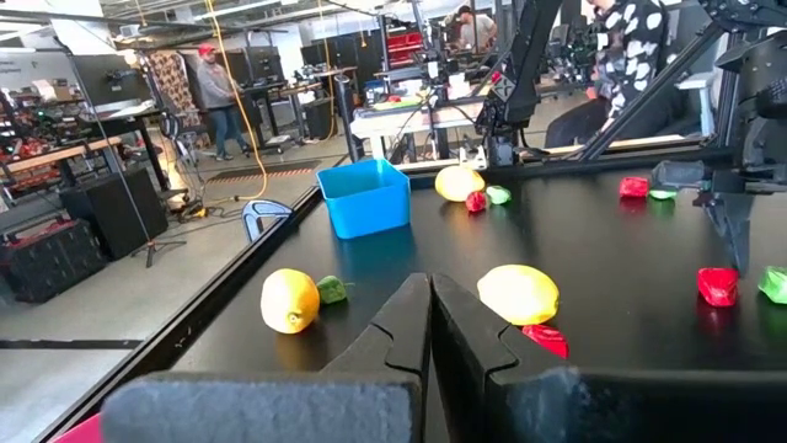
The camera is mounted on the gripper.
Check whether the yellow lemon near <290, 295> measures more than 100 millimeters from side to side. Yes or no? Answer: No
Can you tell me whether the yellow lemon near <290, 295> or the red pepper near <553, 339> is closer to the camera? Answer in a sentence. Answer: The red pepper is nearer.
